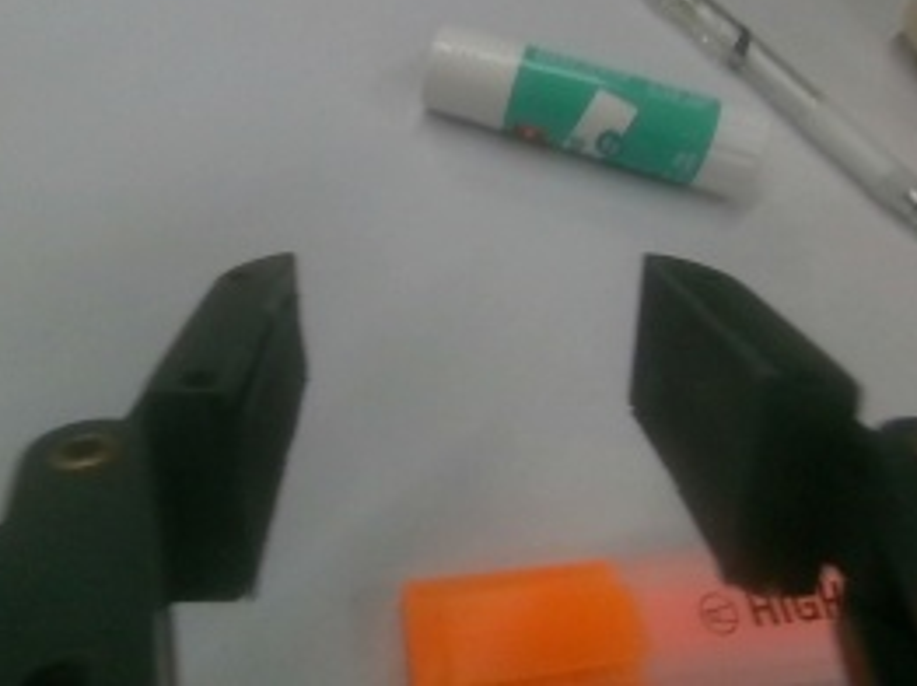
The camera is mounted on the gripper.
The segment joining the orange highlighter @ 600,624 and the glue stick @ 558,99 has a length of 13.7 cm.
Edge to edge, the glue stick @ 558,99 spans 2.4 cm.
In the real world, the longest dimension of the glue stick @ 558,99 is about 9.4 cm.
